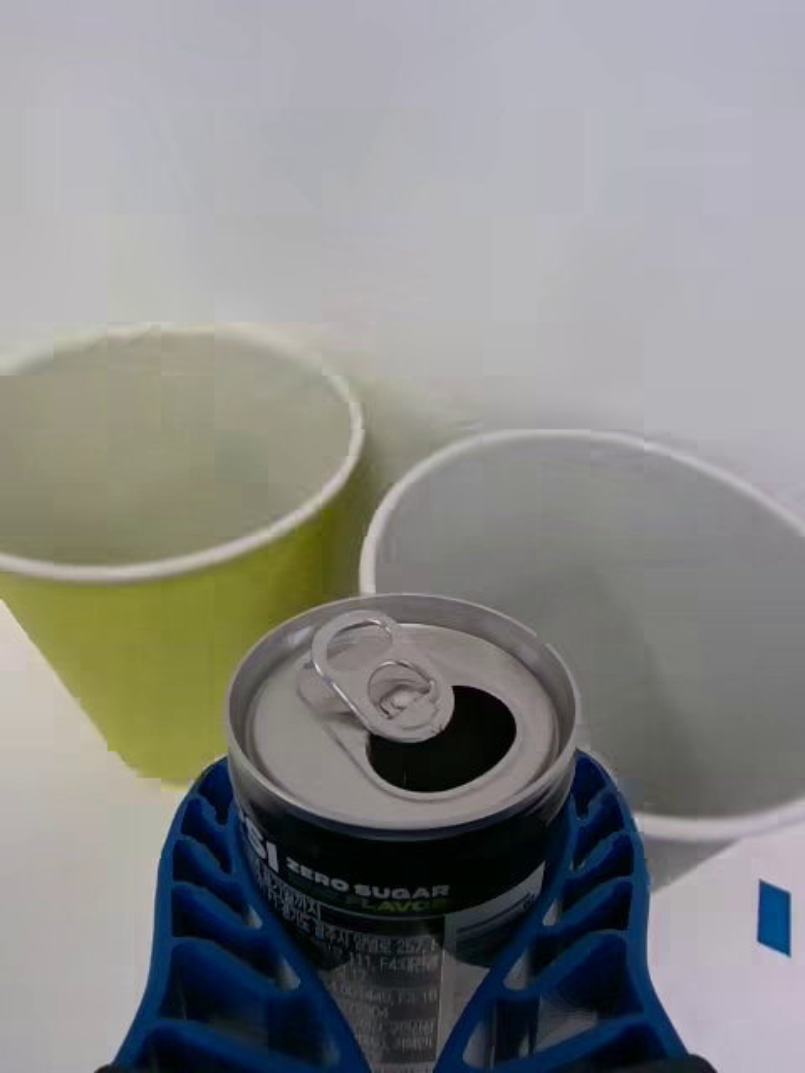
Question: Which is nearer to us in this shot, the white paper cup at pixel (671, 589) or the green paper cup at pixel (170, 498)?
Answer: the white paper cup

